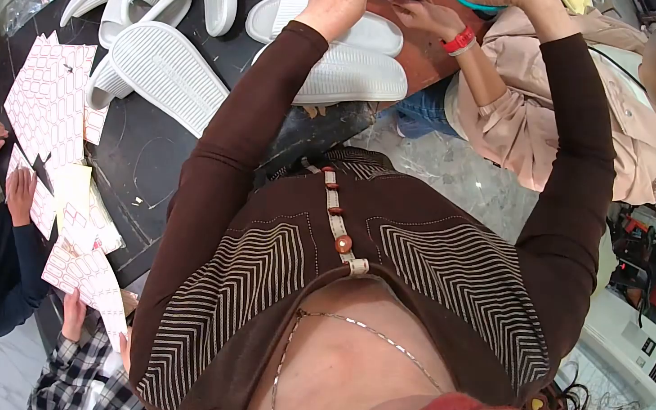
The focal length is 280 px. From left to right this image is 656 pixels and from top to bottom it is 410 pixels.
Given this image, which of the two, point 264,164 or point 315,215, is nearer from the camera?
point 315,215

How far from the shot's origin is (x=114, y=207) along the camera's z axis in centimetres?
46.7

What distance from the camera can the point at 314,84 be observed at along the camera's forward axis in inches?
15.38

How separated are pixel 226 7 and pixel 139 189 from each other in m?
0.385

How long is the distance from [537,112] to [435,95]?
14.35 inches

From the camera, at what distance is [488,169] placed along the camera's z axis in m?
1.555

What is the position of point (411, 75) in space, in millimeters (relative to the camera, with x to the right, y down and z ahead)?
(169, -259, 494)

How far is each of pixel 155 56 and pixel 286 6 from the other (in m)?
0.232

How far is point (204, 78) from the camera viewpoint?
0.382 meters

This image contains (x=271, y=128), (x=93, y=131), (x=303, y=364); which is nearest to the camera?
(x=303, y=364)

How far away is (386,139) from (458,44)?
1.084 metres

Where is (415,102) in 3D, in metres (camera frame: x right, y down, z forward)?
(0.254, -0.293, 0.727)

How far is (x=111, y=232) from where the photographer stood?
0.465 meters

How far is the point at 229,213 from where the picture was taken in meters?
0.250

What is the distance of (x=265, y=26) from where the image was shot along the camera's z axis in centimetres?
39.4

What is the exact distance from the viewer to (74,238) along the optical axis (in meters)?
0.448

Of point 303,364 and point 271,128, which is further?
point 271,128

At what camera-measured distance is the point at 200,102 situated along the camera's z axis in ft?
1.299

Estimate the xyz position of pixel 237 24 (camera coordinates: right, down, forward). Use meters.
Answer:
(-0.162, -0.338, 0.416)

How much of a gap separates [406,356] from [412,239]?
0.331ft

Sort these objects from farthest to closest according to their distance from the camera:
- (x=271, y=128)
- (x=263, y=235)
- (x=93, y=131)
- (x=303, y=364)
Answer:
(x=93, y=131), (x=271, y=128), (x=263, y=235), (x=303, y=364)

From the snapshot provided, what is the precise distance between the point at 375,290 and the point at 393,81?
1.313ft
